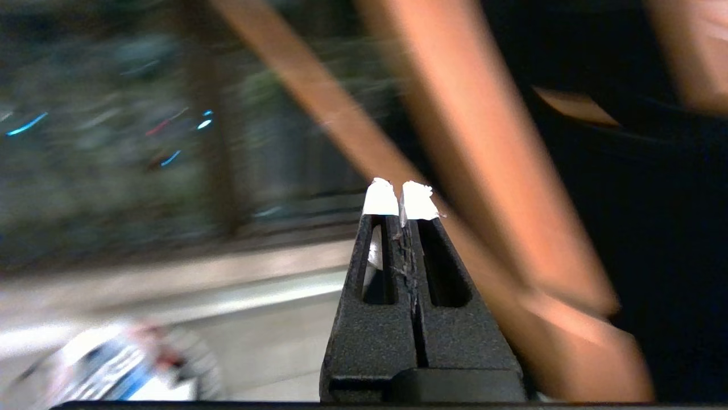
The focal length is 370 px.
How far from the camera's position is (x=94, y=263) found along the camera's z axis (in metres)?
1.04

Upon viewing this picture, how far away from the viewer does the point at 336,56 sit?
2.607ft

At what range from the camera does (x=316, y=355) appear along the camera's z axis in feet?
4.07

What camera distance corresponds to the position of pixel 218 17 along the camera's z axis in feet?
2.25
